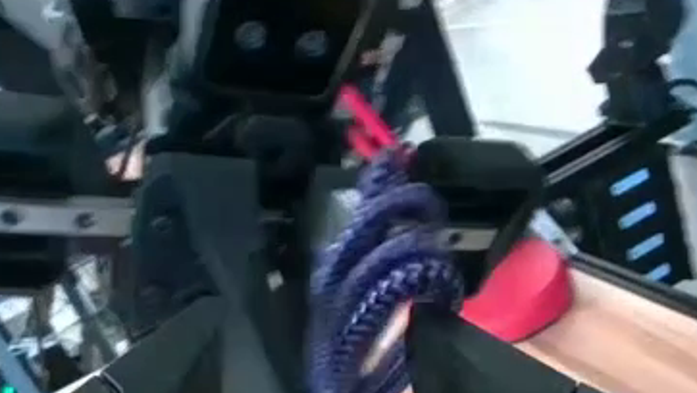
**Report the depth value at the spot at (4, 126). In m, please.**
Roughly 0.150m.

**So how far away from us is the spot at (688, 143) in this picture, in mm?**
Somewhere near 2746mm.

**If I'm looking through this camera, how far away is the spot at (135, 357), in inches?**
The spot at (135, 357) sits about 3.1in away.

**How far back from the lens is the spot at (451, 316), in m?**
Close to 0.100m.

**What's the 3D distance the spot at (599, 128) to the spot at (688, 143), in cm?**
Just about 218.4cm.

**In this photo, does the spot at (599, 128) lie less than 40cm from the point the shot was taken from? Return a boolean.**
False

